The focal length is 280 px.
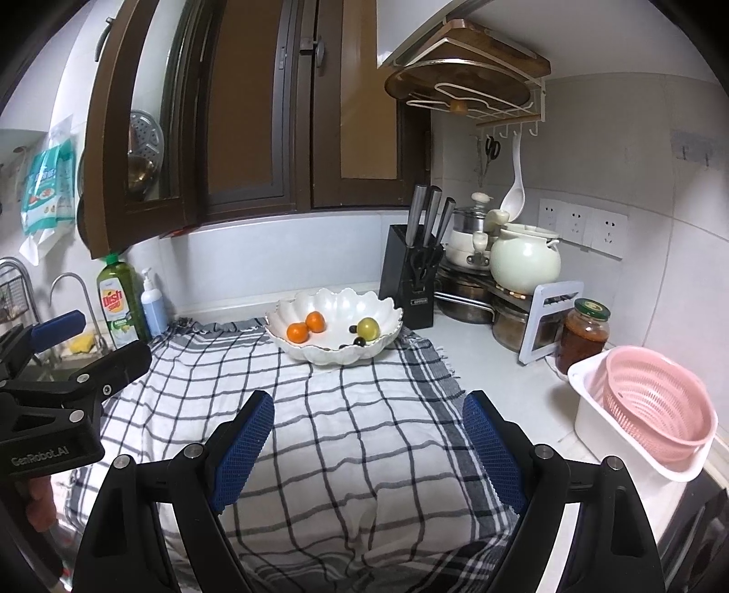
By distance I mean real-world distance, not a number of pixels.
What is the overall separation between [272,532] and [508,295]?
539mm

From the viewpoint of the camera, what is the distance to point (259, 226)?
61.3 cm

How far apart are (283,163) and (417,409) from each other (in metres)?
0.714

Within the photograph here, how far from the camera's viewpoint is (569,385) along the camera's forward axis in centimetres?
42.4

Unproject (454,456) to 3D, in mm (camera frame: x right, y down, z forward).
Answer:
(111, 183, 317)

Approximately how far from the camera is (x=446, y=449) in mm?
327

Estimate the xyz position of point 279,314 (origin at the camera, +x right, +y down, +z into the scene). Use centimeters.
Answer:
(-19.4, 0.0, 59.1)

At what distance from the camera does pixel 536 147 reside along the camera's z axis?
20.57 inches

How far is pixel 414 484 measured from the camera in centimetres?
28.2

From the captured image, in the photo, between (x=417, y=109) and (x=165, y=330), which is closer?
(x=165, y=330)

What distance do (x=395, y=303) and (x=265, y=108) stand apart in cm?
66.6

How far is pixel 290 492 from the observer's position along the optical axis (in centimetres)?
26.8

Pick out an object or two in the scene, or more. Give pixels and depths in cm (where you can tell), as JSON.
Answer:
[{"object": "sauce jar", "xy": [586, 335], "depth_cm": 39.8}, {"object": "white tub", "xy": [592, 411], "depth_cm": 26.8}, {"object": "pink strainer", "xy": [656, 406]}]

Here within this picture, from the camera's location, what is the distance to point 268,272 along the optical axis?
2.191ft

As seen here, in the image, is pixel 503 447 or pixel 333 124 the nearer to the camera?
pixel 503 447

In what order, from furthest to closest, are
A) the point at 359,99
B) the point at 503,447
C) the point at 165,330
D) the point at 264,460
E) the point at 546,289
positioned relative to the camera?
the point at 359,99
the point at 165,330
the point at 546,289
the point at 264,460
the point at 503,447

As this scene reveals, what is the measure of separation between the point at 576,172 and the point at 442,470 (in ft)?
2.122

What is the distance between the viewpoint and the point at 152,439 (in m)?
0.300
